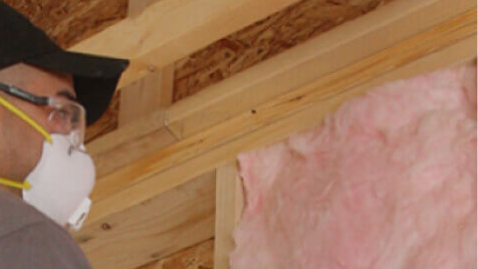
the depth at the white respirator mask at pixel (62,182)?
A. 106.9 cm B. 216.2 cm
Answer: B.
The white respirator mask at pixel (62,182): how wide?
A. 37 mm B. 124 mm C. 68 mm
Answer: B.
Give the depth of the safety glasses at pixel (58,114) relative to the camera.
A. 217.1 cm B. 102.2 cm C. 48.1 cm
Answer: A.
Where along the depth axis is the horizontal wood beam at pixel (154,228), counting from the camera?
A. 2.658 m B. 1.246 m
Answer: A.
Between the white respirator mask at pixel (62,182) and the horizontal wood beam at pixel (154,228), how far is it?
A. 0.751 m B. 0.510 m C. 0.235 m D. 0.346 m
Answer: B.
